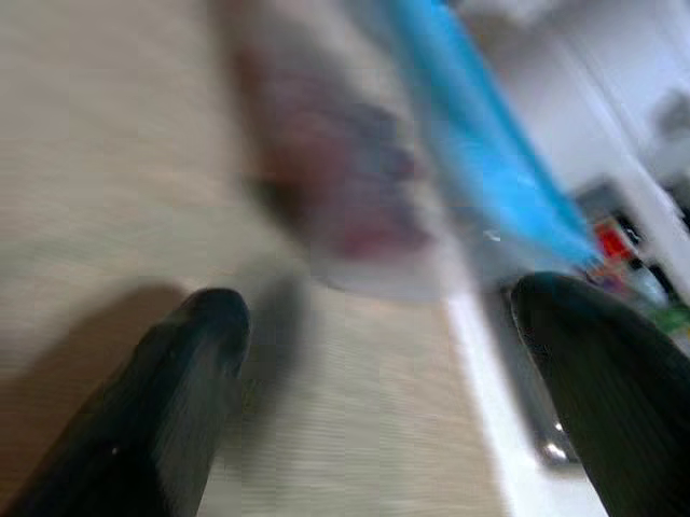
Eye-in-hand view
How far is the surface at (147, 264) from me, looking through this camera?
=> 4.4 in from the camera.
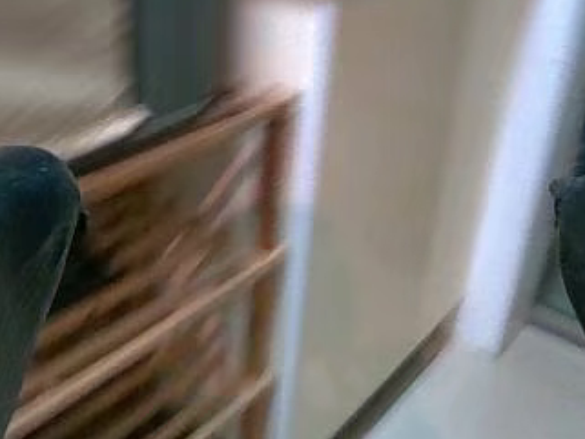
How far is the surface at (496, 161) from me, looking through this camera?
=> 43.7 in from the camera.
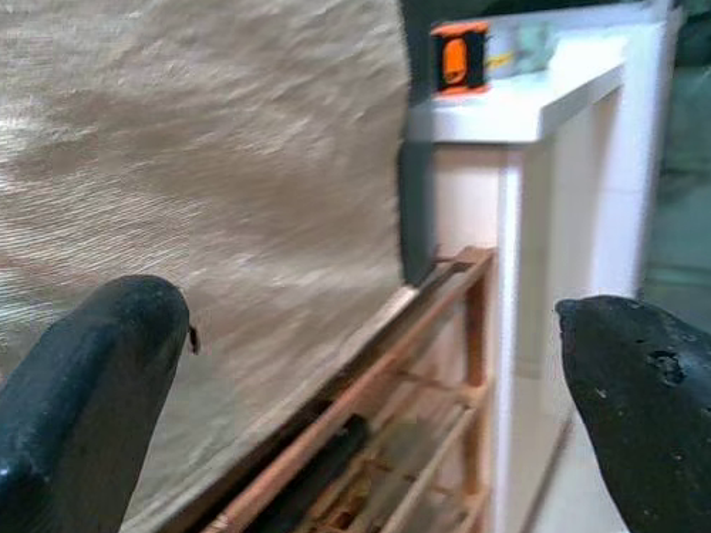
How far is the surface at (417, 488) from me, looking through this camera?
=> 23.2 in from the camera.
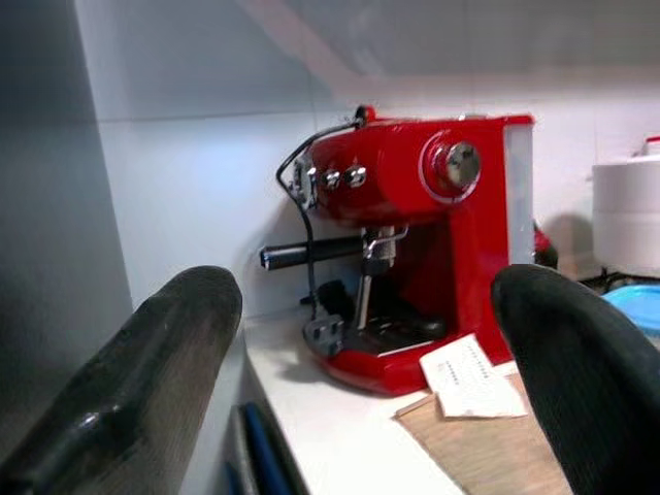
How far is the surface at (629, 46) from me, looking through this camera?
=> 33.4 in from the camera.
